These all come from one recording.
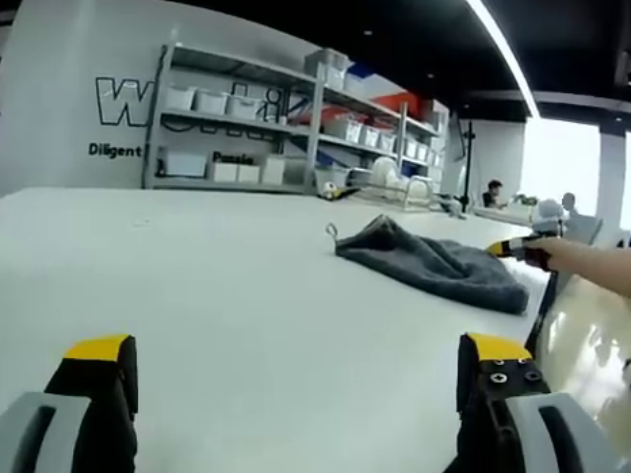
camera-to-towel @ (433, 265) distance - 42 cm
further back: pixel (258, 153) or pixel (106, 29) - pixel (258, 153)
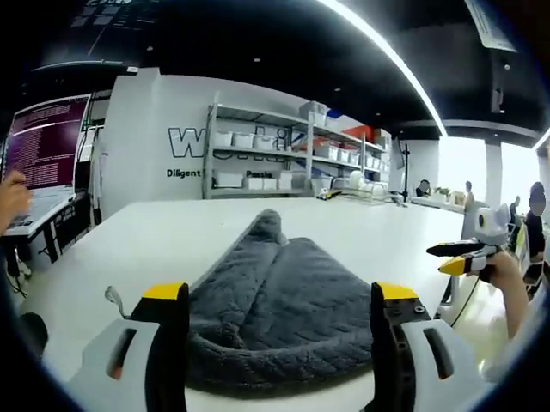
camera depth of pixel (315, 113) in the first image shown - 262 cm
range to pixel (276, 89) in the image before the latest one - 300 cm
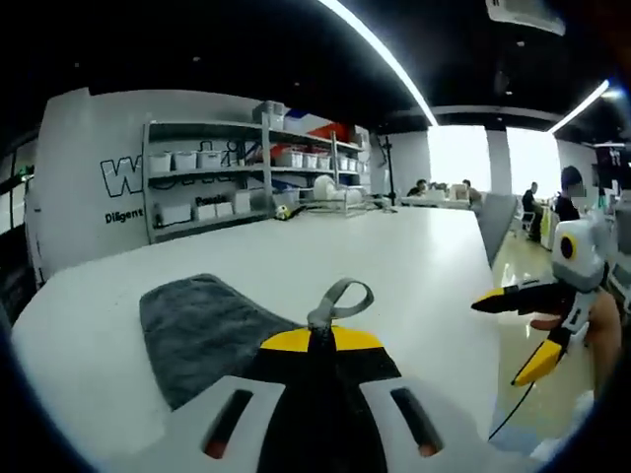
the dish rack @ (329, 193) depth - 126 cm
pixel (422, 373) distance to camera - 15 cm
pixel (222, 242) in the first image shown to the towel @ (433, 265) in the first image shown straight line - 35 cm
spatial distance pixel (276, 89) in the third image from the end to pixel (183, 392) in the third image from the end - 339 cm
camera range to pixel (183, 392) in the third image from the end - 14 cm
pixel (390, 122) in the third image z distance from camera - 533 cm
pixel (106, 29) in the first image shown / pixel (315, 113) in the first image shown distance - 232 cm
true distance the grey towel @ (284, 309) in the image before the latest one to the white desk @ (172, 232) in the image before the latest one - 43 cm
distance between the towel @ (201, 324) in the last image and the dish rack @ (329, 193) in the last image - 114 cm
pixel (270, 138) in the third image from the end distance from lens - 311 cm
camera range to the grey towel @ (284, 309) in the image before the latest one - 19 cm
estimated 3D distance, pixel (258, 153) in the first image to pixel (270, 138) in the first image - 23 cm
